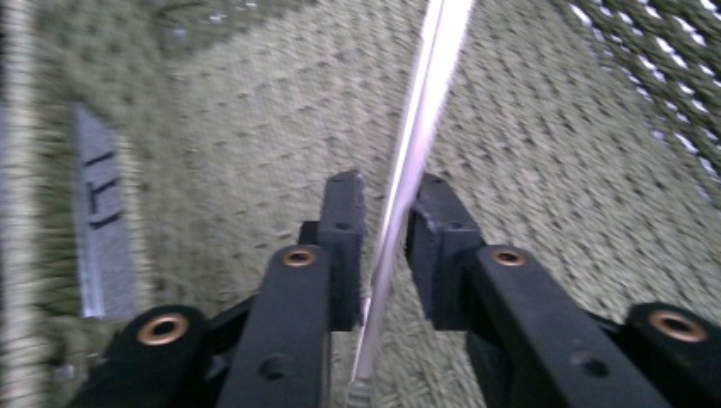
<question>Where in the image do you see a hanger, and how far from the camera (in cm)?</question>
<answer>I can't spot any hanger.</answer>
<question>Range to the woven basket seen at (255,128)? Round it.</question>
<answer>22 cm.</answer>
